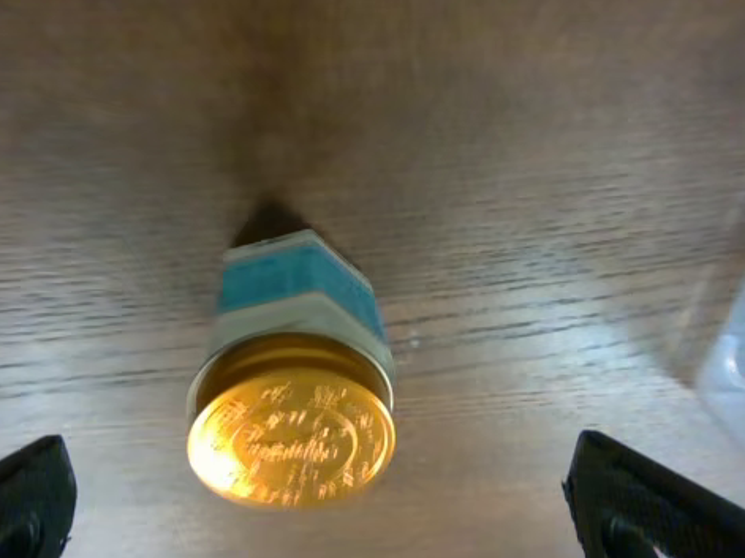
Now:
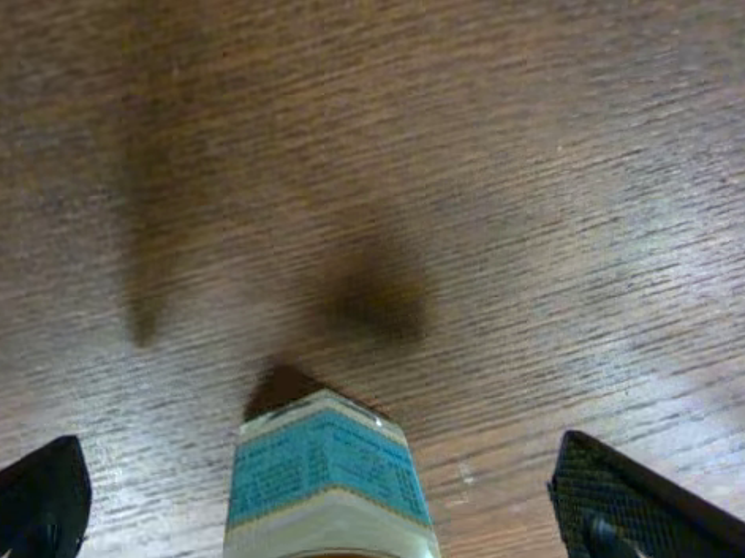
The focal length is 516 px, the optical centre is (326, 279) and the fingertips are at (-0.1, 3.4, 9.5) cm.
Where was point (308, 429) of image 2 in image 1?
[293, 253]
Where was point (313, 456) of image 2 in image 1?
[298, 271]
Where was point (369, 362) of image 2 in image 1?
[352, 213]
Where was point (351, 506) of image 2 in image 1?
[330, 307]
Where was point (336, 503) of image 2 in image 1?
[317, 302]
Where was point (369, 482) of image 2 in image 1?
[343, 298]
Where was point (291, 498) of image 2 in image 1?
[277, 296]
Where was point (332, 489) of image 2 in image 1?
[315, 291]
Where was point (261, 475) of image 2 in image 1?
[249, 281]
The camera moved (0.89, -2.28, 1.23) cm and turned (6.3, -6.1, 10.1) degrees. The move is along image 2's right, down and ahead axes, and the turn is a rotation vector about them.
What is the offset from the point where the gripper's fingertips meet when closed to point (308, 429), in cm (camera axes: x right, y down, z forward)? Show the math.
Match in image 1: (293, 253)
Lens distortion: small
Corrected for the turn = (293, 253) rotated by (-6.3, 6.1, -10.1) degrees = (349, 311)
Parallax in y = 311 - 429 = -118 px
Pixels from centre = 311 - 279 = 32 px
Depth = (focal length · move down - pixels from centre · move ahead) / parallax = (516 · (-2.28) - 32 · 1.23) / (-118) = (-1176.48 - 39.36) / (-118) = -1215.84 / (-118) = 10.3 cm
Right of the camera = (x - centre x) · depth / focal length = (308 - 326) · 10.3 / 516 = -0.4 cm
Down from the camera = (y - centre y) · depth / focal length = (429 - 279) · 10.3 / 516 = 3.0 cm
From the fingertips = (right, down, depth) - fingertips = (-0.4, 3.0, 10.3) - (-0.1, 3.4, 9.5) = (-0.3, -0.4, 0.8) cm
Between the fingers? maybe
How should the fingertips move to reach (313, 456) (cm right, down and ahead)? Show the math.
Match in image 1: (298, 271)
Lens distortion: small
Corrected for the turn = (298, 271) rotated by (-6.3, 6.1, -10.1) degrees = (357, 328)
Parallax in y = 328 - 456 = -128 px
Pixels from centre = 328 - 279 = 49 px
Depth = (focal length · move down - pixels from centre · move ahead) / parallax = (516 · (-2.28) - 49 · 1.23) / (-128) = (-1176.48 - 60.27) / (-128) = -1236.75 / (-128) = 9.7 cm
Right of the camera = (x - centre x) · depth / focal length = (313 - 326) · 9.7 / 516 = -0.2 cm
Down from the camera = (y - centre y) · depth / focal length = (456 - 279) · 9.7 / 516 = 3.3 cm
From the fingertips = (right, down, depth) - fingertips = (-0.2, 3.3, 9.7) - (-0.1, 3.4, 9.5) = (-0.1, -0.1, 0.2) cm
Between the fingers? yes
